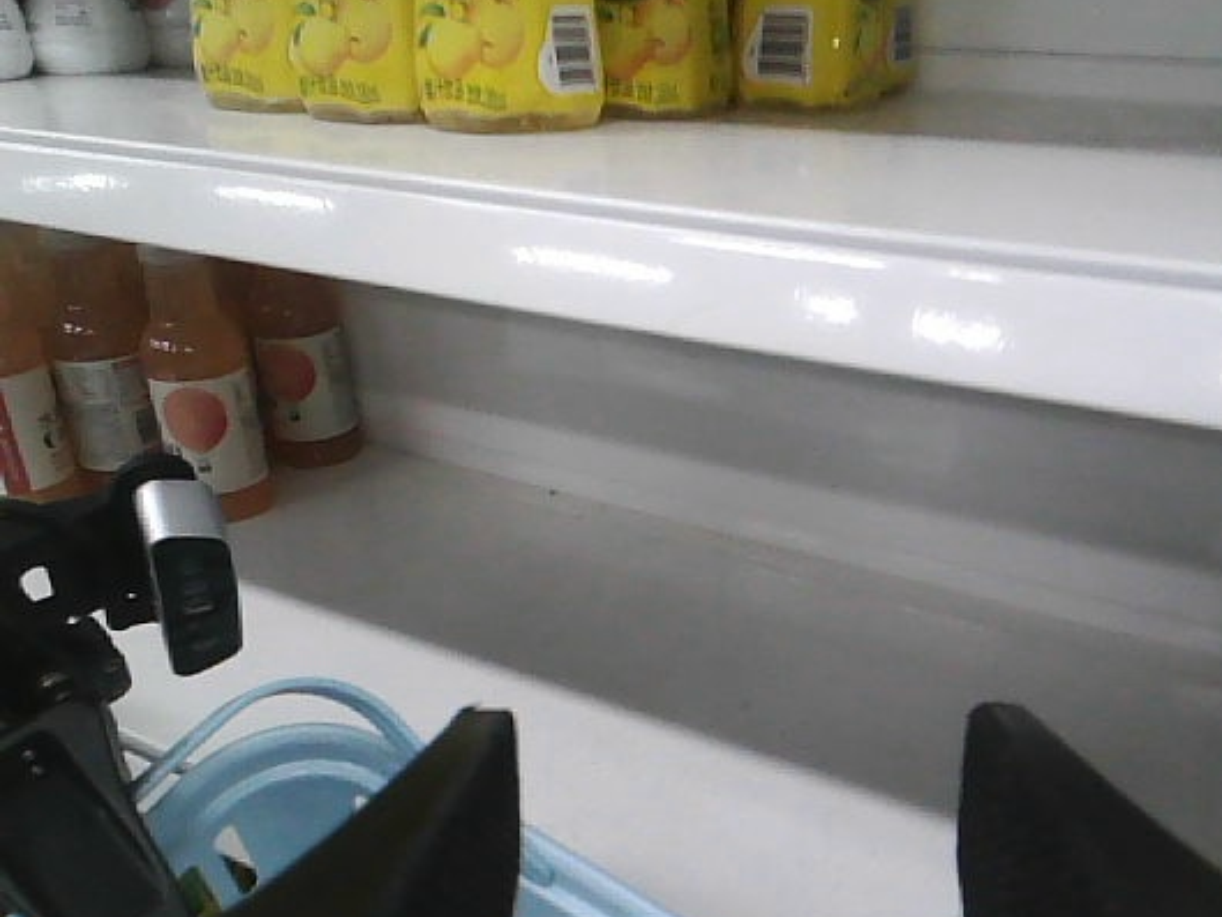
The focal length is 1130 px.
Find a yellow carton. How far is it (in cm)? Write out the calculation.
Pixel: (504, 54)
Edges: (416, 58), (599, 58)
Span in the image = 599 − 416 = 183 px
Physical span ≈ 6.7 cm
Depth = focal length × physical span / span in the image = 1130 × 6.7 / 183 = 41.4 cm
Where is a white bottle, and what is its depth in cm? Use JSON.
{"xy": [88, 31], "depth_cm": 64.3}
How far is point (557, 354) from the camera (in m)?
0.804
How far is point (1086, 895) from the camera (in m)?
0.084
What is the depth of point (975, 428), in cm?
66.3
